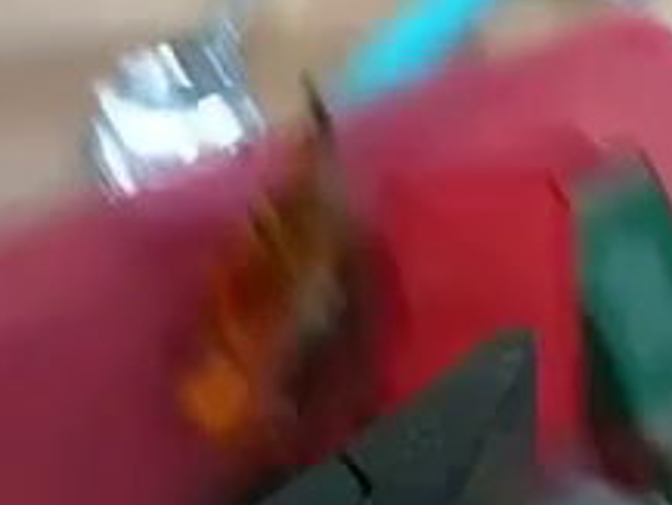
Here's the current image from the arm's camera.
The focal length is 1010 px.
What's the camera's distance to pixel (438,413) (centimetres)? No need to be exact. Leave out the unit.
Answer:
8
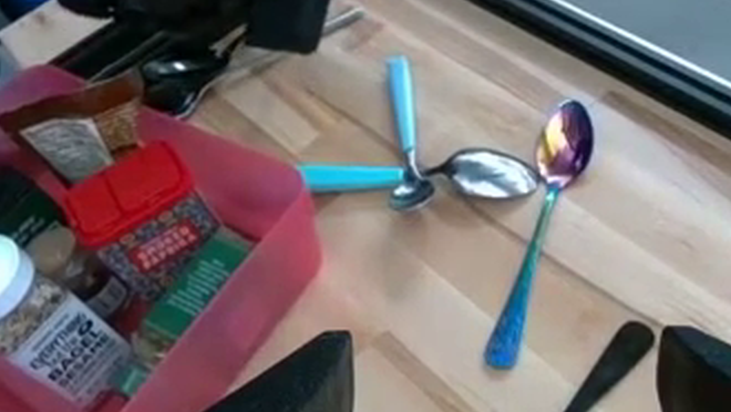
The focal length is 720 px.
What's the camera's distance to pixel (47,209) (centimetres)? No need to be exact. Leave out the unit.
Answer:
44
